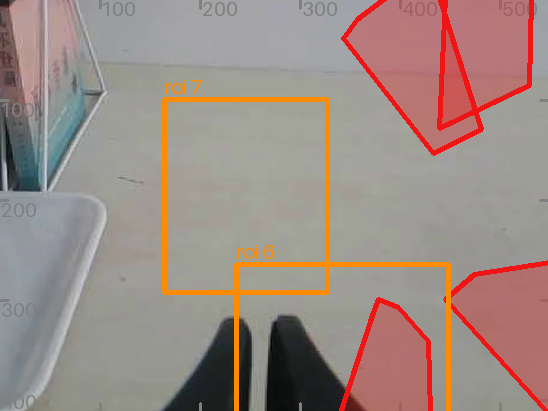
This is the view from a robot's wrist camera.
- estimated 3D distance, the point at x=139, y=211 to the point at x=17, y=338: 13.6 cm.
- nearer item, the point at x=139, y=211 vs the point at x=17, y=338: The point at x=17, y=338.
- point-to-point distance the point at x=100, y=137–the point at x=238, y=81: 17.7 cm.
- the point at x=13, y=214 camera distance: 42.2 cm.
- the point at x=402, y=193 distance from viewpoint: 47.5 cm.
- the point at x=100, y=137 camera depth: 52.7 cm.
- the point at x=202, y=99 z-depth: 59.7 cm.
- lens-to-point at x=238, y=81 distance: 63.5 cm.
